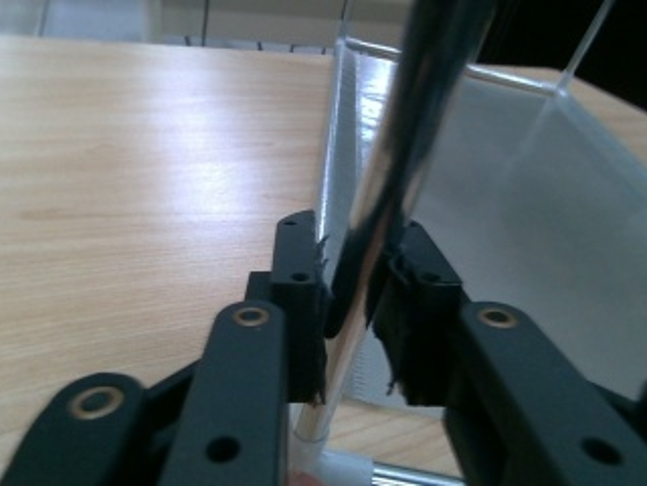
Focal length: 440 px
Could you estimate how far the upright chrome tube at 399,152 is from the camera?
0.068 meters
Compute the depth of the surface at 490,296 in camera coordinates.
0.219 meters
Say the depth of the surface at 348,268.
0.083 meters
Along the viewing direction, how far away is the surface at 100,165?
0.234 meters
